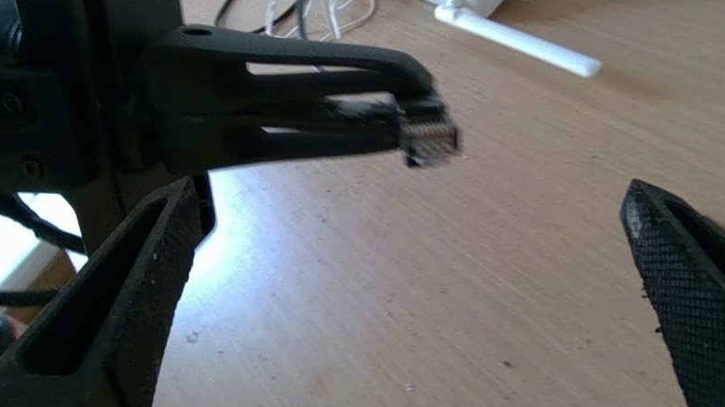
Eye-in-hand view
Q: Length of the straight line joining the surface at [336, 141] and the surface at [241, 329]?
A: Approx. 358 mm
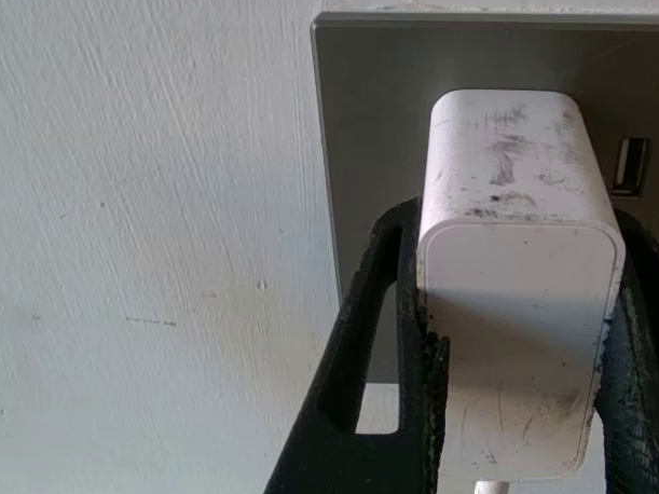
Q: Length of the straight line joining the surface at [573, 0] and the surface at [183, 370]?
A: Approx. 139 mm
